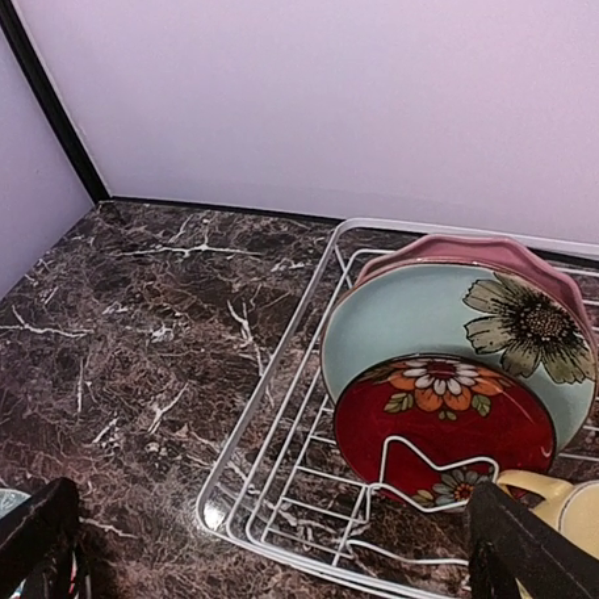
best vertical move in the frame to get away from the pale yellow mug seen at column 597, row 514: up
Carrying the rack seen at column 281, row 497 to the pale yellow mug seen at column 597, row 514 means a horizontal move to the right in the frame.
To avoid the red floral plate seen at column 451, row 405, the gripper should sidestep left.
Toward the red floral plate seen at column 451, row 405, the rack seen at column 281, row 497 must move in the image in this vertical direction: up.
